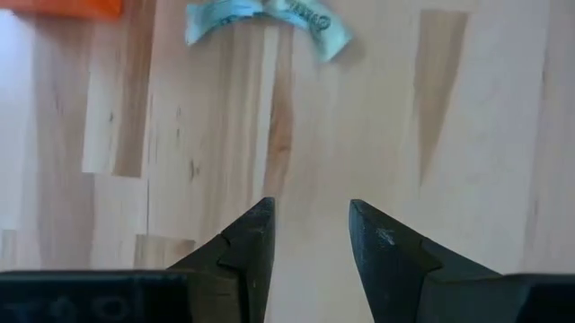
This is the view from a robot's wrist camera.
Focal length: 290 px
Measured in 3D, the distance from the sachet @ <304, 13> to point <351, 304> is 195 mm.
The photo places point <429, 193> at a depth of 191 mm.
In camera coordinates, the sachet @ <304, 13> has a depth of 187 mm.
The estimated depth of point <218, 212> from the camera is 199 mm.
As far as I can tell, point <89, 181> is 203 mm from the camera.
